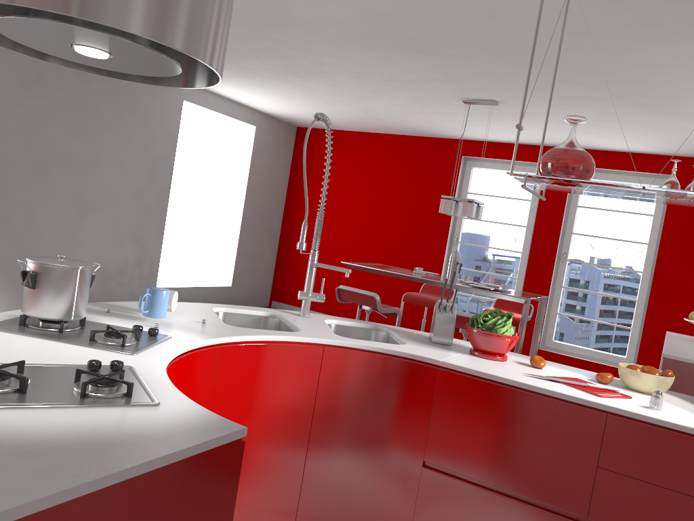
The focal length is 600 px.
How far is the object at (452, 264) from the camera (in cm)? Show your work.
Endpoints: (455, 250), (448, 281)
Physical size ~ 27.4 cm
Size in pixels = sqrt((455 - 448)**2 + (281 - 250)**2) = 32 px
Distance from the camera = focal length * physical size / size in pixels = 600 * 27.4 / 32 = 513.8 cm
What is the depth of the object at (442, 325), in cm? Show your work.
Endpoints: (445, 300), (438, 343)
Physical size ~ 20.1 cm
Size in pixels = sqrt((445 - 438)**2 + (343 - 300)**2) = 44 px
Distance from the camera = focal length * physical size / size in pixels = 600 * 20.1 / 44 = 274.1 cm
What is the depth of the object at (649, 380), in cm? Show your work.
Endpoints: (617, 367), (672, 384)
Physical size ~ 22.5 cm
Size in pixels = sqrt((672 - 617)**2 + (384 - 367)**2) = 58 px
Distance from the camera = focal length * physical size / size in pixels = 600 * 22.5 / 58 = 232.8 cm
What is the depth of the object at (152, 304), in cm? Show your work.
Endpoints: (154, 286), (154, 318)
Physical size ~ 11.2 cm
Size in pixels = 318 - 286 = 32 px
Distance from the camera = focal length * physical size / size in pixels = 600 * 11.2 / 32 = 210.0 cm
